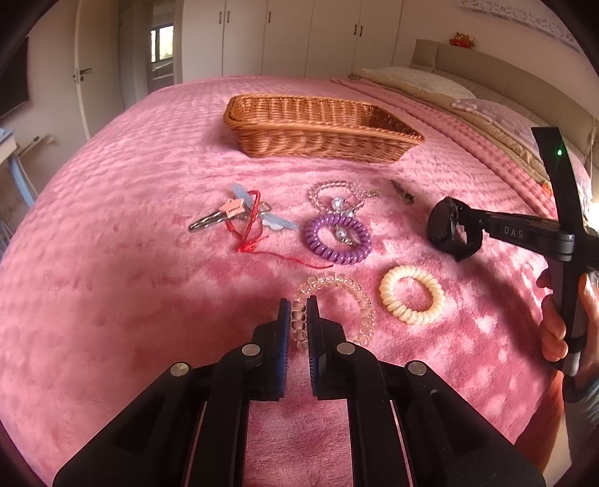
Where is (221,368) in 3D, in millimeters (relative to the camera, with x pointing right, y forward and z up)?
(-27, 68, -41)

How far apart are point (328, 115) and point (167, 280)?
40.1 centimetres

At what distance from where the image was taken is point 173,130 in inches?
14.13

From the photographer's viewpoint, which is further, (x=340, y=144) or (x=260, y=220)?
(x=340, y=144)

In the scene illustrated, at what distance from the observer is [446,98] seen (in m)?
0.747

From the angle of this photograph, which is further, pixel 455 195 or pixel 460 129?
pixel 460 129

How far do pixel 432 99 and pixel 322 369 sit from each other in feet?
4.030

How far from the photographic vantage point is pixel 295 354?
0.125 metres

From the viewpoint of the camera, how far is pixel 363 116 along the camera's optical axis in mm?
401

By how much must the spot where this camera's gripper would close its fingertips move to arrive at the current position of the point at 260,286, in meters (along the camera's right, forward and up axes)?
(-0.026, 0.025, 0.008)

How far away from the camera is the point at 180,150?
0.294 metres

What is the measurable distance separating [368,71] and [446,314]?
168.6cm

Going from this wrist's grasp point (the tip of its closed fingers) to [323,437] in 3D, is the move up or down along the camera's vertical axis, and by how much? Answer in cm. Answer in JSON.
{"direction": "down", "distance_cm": 6.7}

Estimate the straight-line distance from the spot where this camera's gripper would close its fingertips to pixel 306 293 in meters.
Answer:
0.009

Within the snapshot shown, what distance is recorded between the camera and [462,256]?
191 millimetres

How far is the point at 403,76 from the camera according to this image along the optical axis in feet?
3.232

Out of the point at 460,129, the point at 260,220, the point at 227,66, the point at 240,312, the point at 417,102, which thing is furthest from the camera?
the point at 227,66

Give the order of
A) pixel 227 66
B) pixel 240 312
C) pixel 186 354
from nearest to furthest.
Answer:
pixel 186 354, pixel 240 312, pixel 227 66

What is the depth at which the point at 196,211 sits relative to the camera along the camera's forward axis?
20.2 cm

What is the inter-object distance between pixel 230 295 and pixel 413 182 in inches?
11.44

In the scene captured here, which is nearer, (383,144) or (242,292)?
(242,292)

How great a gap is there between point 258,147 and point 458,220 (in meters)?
0.248

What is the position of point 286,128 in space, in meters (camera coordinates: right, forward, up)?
(-0.014, 0.239, 0.137)

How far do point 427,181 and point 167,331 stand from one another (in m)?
0.378

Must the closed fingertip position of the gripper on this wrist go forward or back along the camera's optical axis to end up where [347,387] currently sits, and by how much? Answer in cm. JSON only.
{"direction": "back", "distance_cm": 6.2}

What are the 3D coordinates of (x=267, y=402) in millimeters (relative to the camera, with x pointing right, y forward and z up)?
(-17, 104, -84)

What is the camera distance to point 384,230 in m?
0.214
